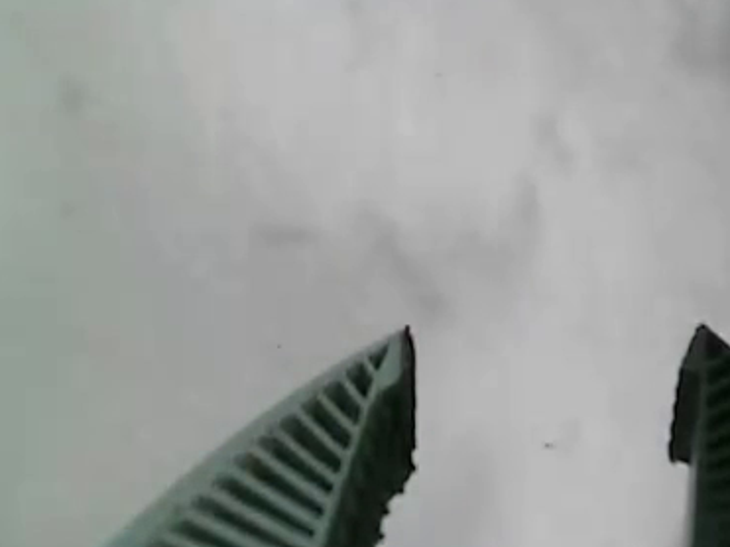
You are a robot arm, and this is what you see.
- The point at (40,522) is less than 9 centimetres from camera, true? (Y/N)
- N
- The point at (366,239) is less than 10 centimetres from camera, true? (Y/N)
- N
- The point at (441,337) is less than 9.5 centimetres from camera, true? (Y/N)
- N
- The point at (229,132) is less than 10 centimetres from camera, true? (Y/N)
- N
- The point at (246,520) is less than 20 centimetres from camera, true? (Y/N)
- Y
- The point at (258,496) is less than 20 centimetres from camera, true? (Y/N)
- Y
